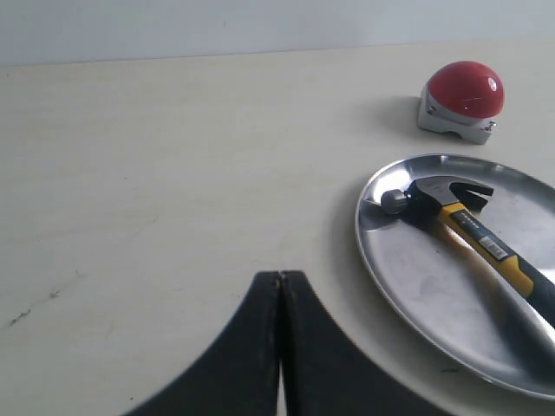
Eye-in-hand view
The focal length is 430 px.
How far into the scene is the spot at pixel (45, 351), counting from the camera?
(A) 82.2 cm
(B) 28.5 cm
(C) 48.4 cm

(B) 28.5 cm

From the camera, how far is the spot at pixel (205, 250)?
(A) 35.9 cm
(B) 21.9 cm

(A) 35.9 cm

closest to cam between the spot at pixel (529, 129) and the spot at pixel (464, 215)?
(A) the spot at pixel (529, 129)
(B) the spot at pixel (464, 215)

(B) the spot at pixel (464, 215)

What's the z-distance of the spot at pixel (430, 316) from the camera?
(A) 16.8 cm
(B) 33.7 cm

(B) 33.7 cm

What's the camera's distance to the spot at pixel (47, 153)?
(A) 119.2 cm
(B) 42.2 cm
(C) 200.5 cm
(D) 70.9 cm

(B) 42.2 cm

